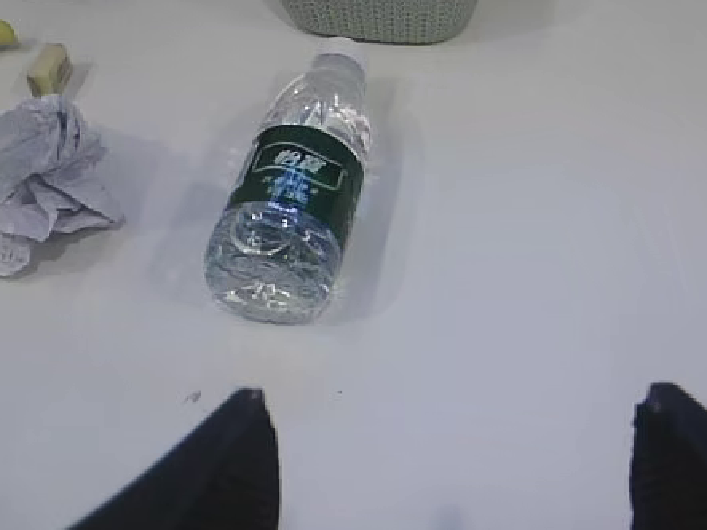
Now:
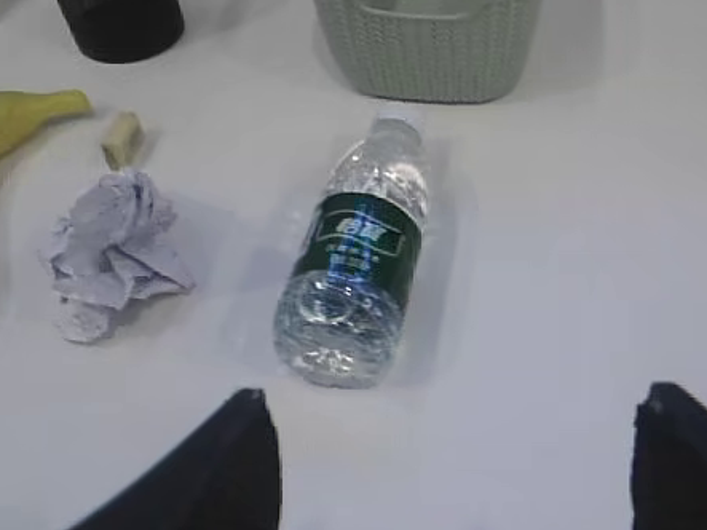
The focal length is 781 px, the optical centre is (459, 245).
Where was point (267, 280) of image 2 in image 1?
[202, 217]
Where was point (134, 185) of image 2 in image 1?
[58, 113]
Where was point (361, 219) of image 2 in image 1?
[300, 151]
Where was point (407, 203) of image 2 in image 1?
[349, 138]
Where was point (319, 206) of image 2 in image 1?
[257, 139]
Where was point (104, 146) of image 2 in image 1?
[30, 77]
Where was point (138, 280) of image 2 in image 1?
[62, 212]
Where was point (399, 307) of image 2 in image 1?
[339, 242]
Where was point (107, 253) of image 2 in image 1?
[29, 183]
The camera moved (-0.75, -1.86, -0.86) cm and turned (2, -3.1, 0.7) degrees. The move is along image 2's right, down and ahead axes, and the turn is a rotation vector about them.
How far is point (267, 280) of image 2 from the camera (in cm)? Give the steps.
Match in image 1: (202, 217)
Lens distortion: small
With the camera's turn undone = (202, 217) rotated by (-2, 3.1, -0.7) degrees = (248, 247)
Disparity in y = 247 − 280 = -33 px
Pixels from centre = 247 − 245 = 2 px
Depth = (focal length × move down − pixels from centre × move ahead) ÷ disparity = (781 × (-1.86) − 2 × (-0.86)) ÷ (-33) = (-1452.66 − (-1.72)) ÷ (-33) = -1450.94 ÷ (-33) = 44.0 cm
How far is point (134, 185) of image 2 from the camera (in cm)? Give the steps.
Match in image 1: (58, 113)
Lens distortion: small
With the camera's turn undone = (58, 113) rotated by (-2, 3.1, -0.7) degrees = (111, 148)
Disparity in y = 148 − 185 = -37 px
Pixels from centre = 148 − 245 = -97 px
Depth = (focal length × move down − pixels from centre × move ahead) ÷ disparity = (781 × (-1.86) − (-97) × (-0.86)) ÷ (-37) = (-1452.66 − 83.42) ÷ (-37) = -1536.08 ÷ (-37) = 41.5 cm
